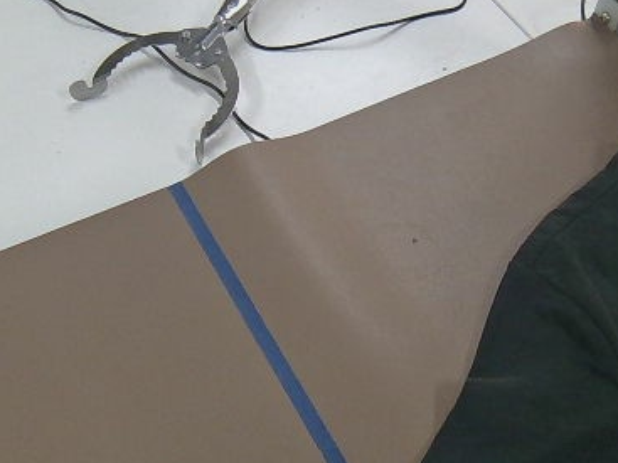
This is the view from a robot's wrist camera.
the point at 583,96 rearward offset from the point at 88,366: 0.138 m
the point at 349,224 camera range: 0.522 m
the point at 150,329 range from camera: 0.473 m
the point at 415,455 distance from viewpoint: 0.433 m
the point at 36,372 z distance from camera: 0.455 m
